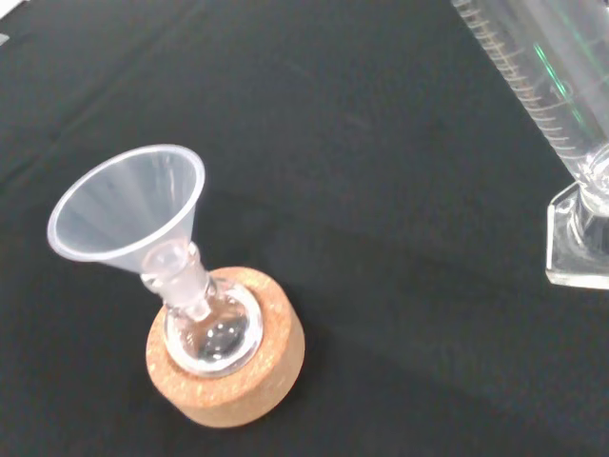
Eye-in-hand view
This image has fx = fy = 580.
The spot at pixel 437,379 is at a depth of 11.5 in.
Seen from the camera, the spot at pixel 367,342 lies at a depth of 12.4 in.
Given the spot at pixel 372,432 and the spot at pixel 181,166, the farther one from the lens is the spot at pixel 372,432.
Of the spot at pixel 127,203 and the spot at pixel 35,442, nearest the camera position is the spot at pixel 127,203.
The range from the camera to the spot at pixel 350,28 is 19.7 in.
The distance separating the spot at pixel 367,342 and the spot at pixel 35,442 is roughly 7.6 in.
